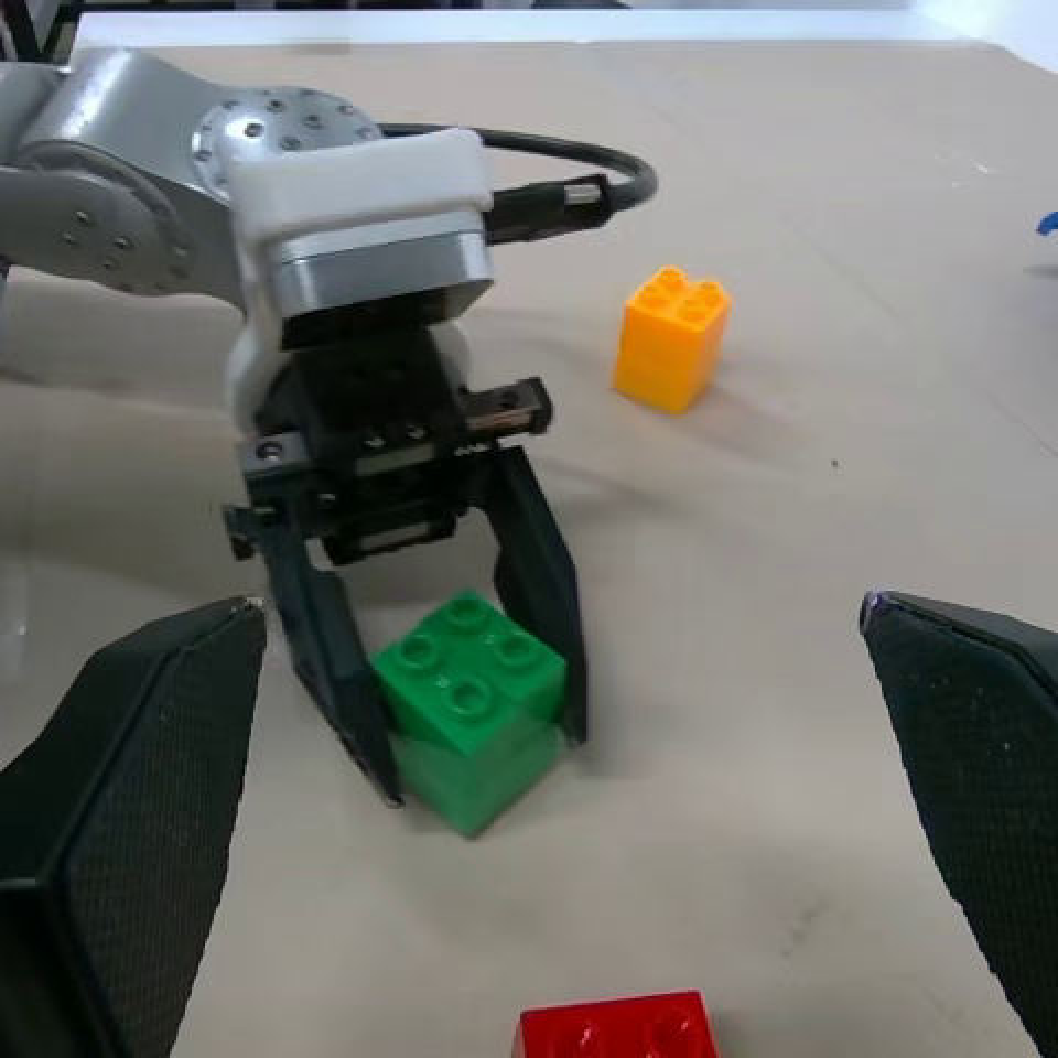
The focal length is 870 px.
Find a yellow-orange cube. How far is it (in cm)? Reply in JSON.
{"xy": [673, 329], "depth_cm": 29.8}
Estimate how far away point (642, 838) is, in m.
0.196
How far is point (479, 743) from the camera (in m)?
0.173
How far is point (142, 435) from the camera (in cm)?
29.2
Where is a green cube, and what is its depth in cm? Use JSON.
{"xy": [472, 684], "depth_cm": 17.8}
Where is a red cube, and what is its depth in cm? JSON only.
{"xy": [613, 1019], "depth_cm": 13.9}
